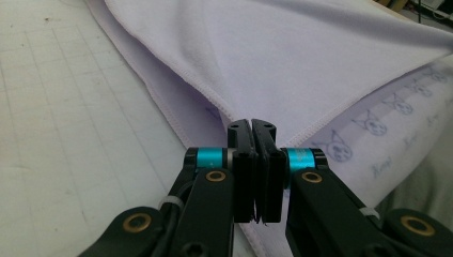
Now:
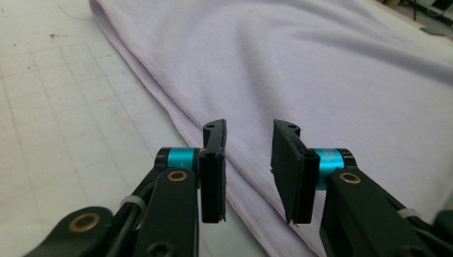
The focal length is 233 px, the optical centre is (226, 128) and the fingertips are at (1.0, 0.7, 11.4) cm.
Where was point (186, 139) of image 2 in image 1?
[158, 105]
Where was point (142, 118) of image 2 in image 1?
[122, 89]
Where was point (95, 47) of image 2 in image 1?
[85, 30]
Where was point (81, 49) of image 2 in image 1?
[72, 31]
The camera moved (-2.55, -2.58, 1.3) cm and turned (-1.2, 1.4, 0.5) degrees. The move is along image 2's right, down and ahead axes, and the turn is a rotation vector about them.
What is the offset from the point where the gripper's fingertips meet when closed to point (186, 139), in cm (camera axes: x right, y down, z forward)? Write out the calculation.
Same point in image 1: (158, 105)
Lens distortion: small
Without the rotation = (158, 105) rotated by (1.2, -1.4, -0.5) degrees = (151, 100)
Parallax in y = 100 - 139 = -39 px
Pixels from centre = 100 - 128 = -28 px
Depth = (focal length * move down - pixels from centre * move ahead) / parallax = (233 * (-2.58) - (-28) * 1.3) / (-39) = (-601.14 - (-36.4)) / (-39) = -564.74 / (-39) = 14.5 cm
Right of the camera = (x - centre x) * depth / focal length = (186 - 226) * 14.5 / 233 = -2.5 cm
Down from the camera = (y - centre y) * depth / focal length = (139 - 128) * 14.5 / 233 = 0.7 cm
Offset = (right, down, depth) - fingertips = (-2.5, 0.7, 14.5) - (1.0, 0.7, 11.4) = (-3.5, 0.0, 3.1) cm
Would closing now pinch that exact spot? no
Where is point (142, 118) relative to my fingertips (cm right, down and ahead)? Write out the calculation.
Same point in image 1: (122, 89)
Lens distortion: small
Without the rotation = (122, 89) rotated by (1.2, -1.4, -0.5) degrees = (114, 84)
Parallax in y = 84 - 118 = -34 px
Pixels from centre = 84 - 128 = -44 px
Depth = (focal length * move down - pixels from centre * move ahead) / parallax = (233 * (-2.58) - (-44) * 1.3) / (-34) = (-601.14 - (-57.2)) / (-34) = -543.94 / (-34) = 16.0 cm
Right of the camera = (x - centre x) * depth / focal length = (142 - 226) * 16.0 / 233 = -5.8 cm
Down from the camera = (y - centre y) * depth / focal length = (118 - 128) * 16.0 / 233 = -0.7 cm
Offset = (right, down, depth) - fingertips = (-5.8, -0.7, 16.0) - (1.0, 0.7, 11.4) = (-6.8, -1.4, 4.6) cm
Would closing now pinch that exact spot? no
